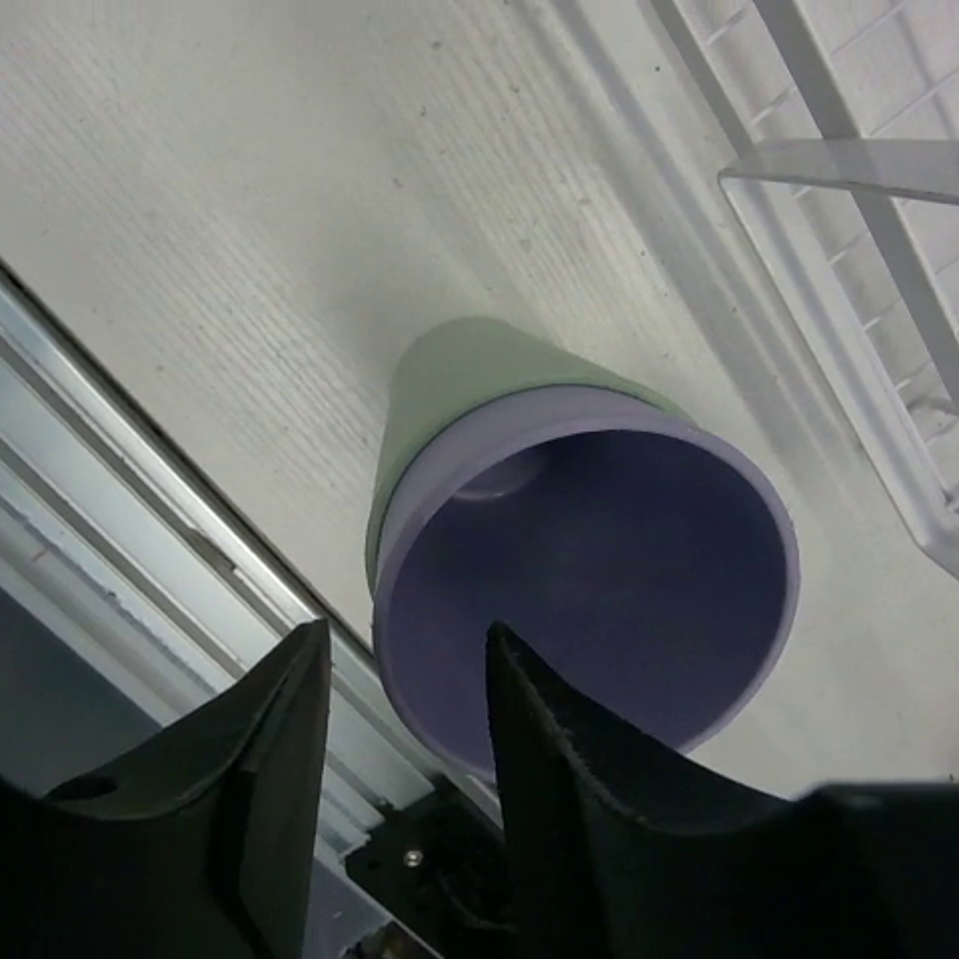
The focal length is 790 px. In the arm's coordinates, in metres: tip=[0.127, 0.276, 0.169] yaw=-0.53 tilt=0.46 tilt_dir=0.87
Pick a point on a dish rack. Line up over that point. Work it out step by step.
Dish rack: at (932, 124)
Where the gripper would land: (370, 363)
Offset right in the image ~ 0.201 m
Offset up in the image ~ 0.083 m
Image right, in the arm's axes = (cos(yaw), sin(yaw)) = (cos(-0.53), sin(-0.53)) = (0.863, -0.506)
Image up, in the arm's axes = (-sin(yaw), cos(yaw)) = (0.506, 0.863)
Move = offset right * image right + offset up * image up = 0.201 * (0.863, -0.506) + 0.083 * (0.506, 0.863) = (0.215, -0.030) m
Goal = tip + move = (0.127, 0.276) + (0.215, -0.030) = (0.342, 0.246) m
Distance to move = sqrt(0.215**2 + (-0.030)**2) = 0.217 m
Already lined up (within 0.02 m)? 0.217 >= 0.02, so no
